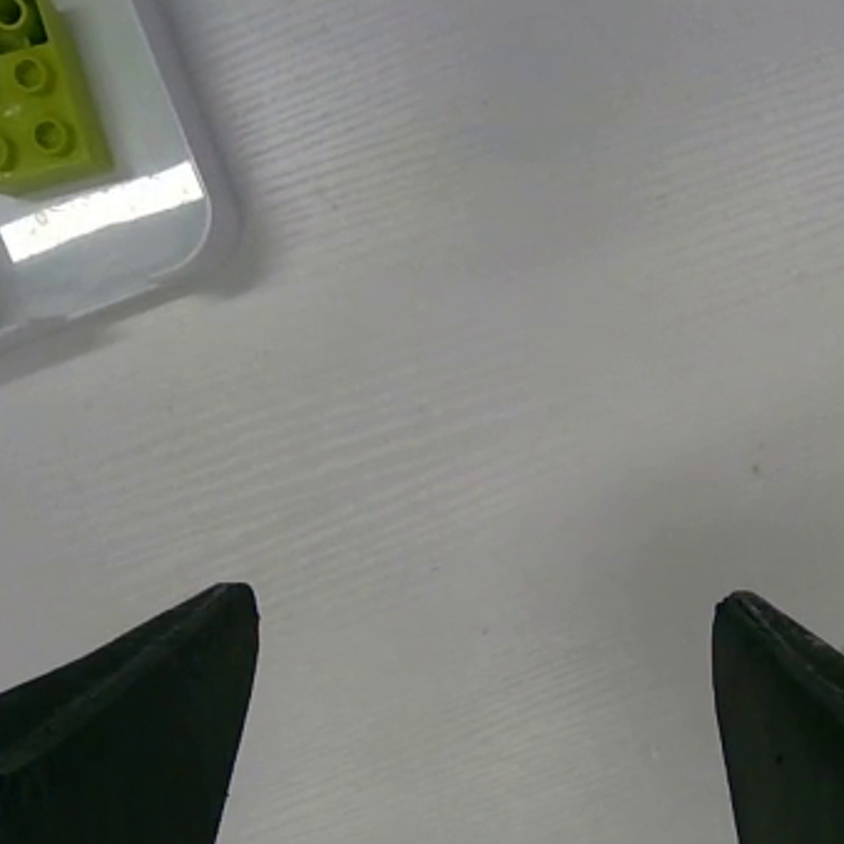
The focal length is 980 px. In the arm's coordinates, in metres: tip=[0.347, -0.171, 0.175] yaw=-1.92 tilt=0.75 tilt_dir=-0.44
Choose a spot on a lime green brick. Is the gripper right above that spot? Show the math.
Lime green brick: at (6, 53)
Spot straight below the gripper: (452, 486)
Error right in the image: about -0.120 m
Error up in the image: about 0.120 m
Image right, in the arm's axes = (cos(yaw), sin(yaw)) = (cos(-1.92), sin(-1.92)) = (-0.342, -0.940)
Image up, in the arm's axes = (-sin(yaw), cos(yaw)) = (0.940, -0.342)
Move = error right * image right + error up * image up = -0.120 * (-0.342, -0.940) + 0.120 * (0.940, -0.342) = (0.154, 0.072) m
Target = tip + move = (0.347, -0.171) + (0.154, 0.072) = (0.501, -0.099) m
Length of the move = sqrt(0.154^2 + 0.072^2) = 0.170 m
Lined up (within 0.02 m)? 0.170 >= 0.02, so no
